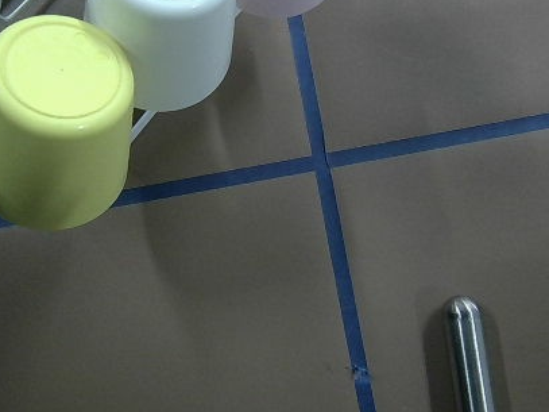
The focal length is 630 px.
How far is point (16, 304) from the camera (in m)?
0.386
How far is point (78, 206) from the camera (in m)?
0.285
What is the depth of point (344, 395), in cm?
38.8
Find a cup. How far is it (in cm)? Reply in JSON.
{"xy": [49, 145], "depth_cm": 24.3}
